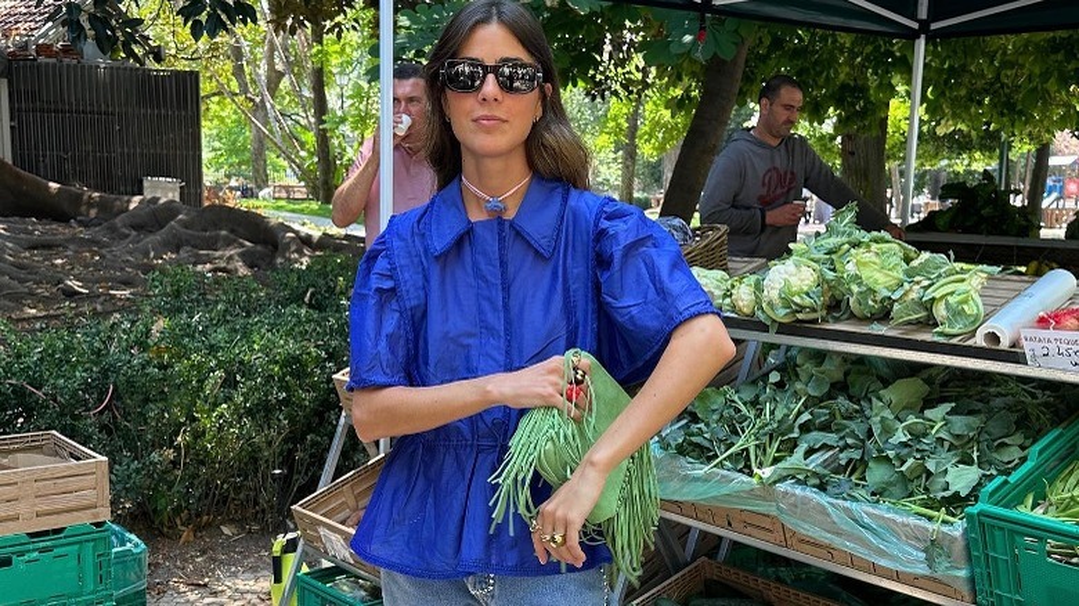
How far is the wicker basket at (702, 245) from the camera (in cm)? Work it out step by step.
Edges: (681, 247), (727, 247)
Physical span ≈ 18.0 cm
Span in pixels = 727 - 681 = 46 px
Focal length ≈ 1070 px
Distance = focal length × physical span / span in pixels = 1070 × 18.0 / 46 = 418.7 cm
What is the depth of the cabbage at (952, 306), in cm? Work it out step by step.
Edges: (957, 272), (957, 336)
Physical span ≈ 18.1 cm
Span in pixels = 336 - 272 = 64 px
Distance = focal length × physical span / span in pixels = 1070 × 18.1 / 64 = 302.6 cm
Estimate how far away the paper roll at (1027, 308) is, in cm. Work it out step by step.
Edges: (982, 346), (1072, 274)
Physical span ≈ 32.4 cm
Span in pixels = √((1072 - 982)² + (346 - 274)²) = 115 px
Distance = focal length × physical span / span in pixels = 1070 × 32.4 / 115 = 301.5 cm
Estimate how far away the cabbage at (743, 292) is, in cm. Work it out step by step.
Edges: (746, 275), (746, 317)
Physical span ≈ 13.7 cm
Span in pixels = 317 - 275 = 42 px
Distance = focal length × physical span / span in pixels = 1070 × 13.7 / 42 = 349.0 cm
